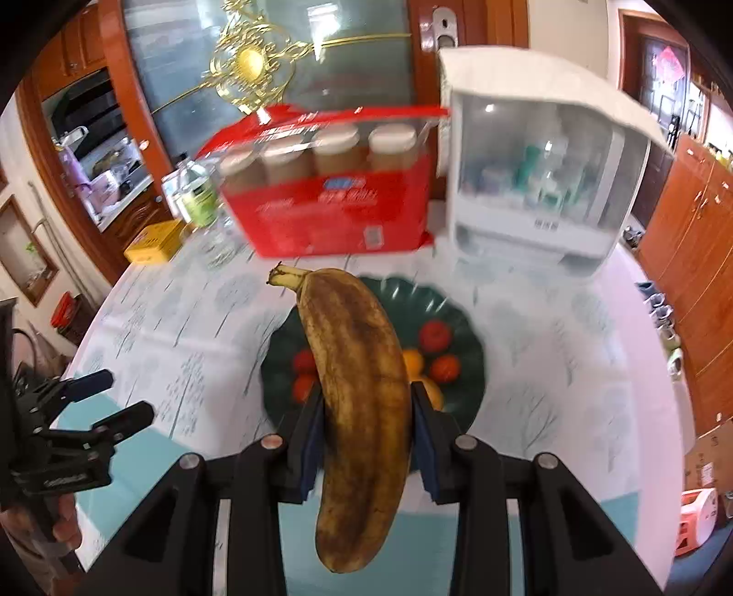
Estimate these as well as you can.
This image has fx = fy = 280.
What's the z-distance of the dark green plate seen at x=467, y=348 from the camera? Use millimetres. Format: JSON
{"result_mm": 286}

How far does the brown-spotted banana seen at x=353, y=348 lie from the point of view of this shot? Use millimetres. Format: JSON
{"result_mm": 104}

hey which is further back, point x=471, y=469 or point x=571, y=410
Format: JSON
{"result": "point x=571, y=410"}

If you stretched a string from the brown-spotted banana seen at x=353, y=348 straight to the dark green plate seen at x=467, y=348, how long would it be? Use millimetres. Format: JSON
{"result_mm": 215}

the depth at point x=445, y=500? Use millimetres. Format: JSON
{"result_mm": 62}

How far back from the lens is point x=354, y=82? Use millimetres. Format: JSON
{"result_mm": 370}

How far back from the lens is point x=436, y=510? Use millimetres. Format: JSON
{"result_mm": 210}

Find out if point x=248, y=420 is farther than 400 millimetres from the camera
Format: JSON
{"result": false}

